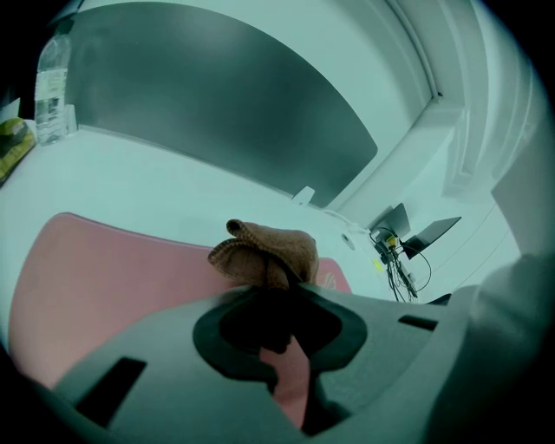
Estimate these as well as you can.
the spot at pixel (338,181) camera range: 33 cm
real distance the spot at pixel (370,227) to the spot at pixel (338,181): 49 cm
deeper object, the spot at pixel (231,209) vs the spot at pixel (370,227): The spot at pixel (370,227)
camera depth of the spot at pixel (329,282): 21 cm
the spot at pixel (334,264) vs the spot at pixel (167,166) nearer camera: The spot at pixel (167,166)
